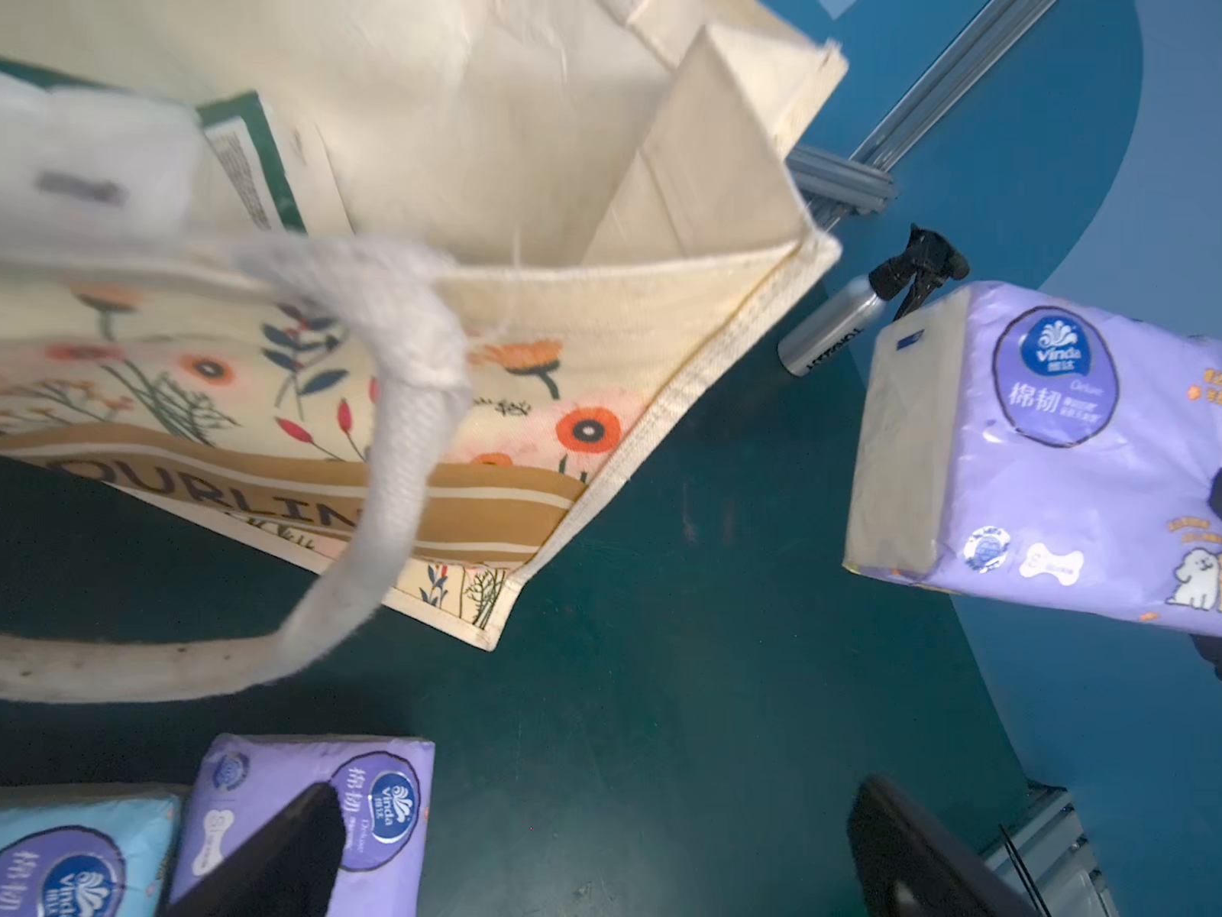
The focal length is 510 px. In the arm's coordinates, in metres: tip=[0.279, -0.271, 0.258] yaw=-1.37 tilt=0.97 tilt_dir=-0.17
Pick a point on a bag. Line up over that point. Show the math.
Bag: pixel (573, 147)
Going straight down, the gripper lands at: (406, 732)
Error right in the image ~ 0.009 m
Error up in the image ~ 0.216 m
Image right, in the arm's axes = (cos(yaw), sin(yaw)) = (cos(-1.37), sin(-1.37)) = (0.199, -0.980)
Image up, in the arm's axes = (-sin(yaw), cos(yaw)) = (0.980, 0.199)
Move = error right * image right + error up * image up = 0.009 * (0.199, -0.980) + 0.216 * (0.980, 0.199) = (0.213, 0.034) m
Goal = tip + move = (0.279, -0.271) + (0.213, 0.034) = (0.492, -0.237) m
Distance to move = sqrt(0.213**2 + 0.034**2) = 0.216 m
Lined up already (within 0.02 m)? 0.216 >= 0.02, so no
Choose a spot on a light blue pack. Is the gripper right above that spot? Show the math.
Light blue pack: pixel (39, 851)
Going straight down, the gripper lands at: (406, 732)
Error right in the image ~ -0.130 m
Error up in the image ~ -0.033 m
Image right, in the arm's axes = (cos(yaw), sin(yaw)) = (cos(-1.37), sin(-1.37)) = (0.199, -0.980)
Image up, in the arm's axes = (-sin(yaw), cos(yaw)) = (0.980, 0.199)
Move = error right * image right + error up * image up = -0.130 * (0.199, -0.980) + (-0.033) * (0.980, 0.199) = (-0.058, 0.121) m
Goal = tip + move = (0.279, -0.271) + (-0.058, 0.121) = (0.221, -0.150) m
Distance to move = sqrt((-0.058)**2 + 0.121**2) = 0.134 m
Lined up (within 0.02 m)? 0.134 >= 0.02, so no
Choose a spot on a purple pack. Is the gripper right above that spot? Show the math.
Purple pack: pixel (1052, 425)
Going straight down, the gripper lands at: (406, 732)
Error right in the image ~ 0.163 m
Error up in the image ~ 0.093 m
Image right, in the arm's axes = (cos(yaw), sin(yaw)) = (cos(-1.37), sin(-1.37)) = (0.199, -0.980)
Image up, in the arm's axes = (-sin(yaw), cos(yaw)) = (0.980, 0.199)
Move = error right * image right + error up * image up = 0.163 * (0.199, -0.980) + 0.093 * (0.980, 0.199) = (0.124, -0.141) m
Goal = tip + move = (0.279, -0.271) + (0.124, -0.141) = (0.403, -0.412) m
Distance to move = sqrt(0.124**2 + (-0.141)**2) = 0.188 m
Lined up (within 0.02 m)? 0.188 >= 0.02, so no
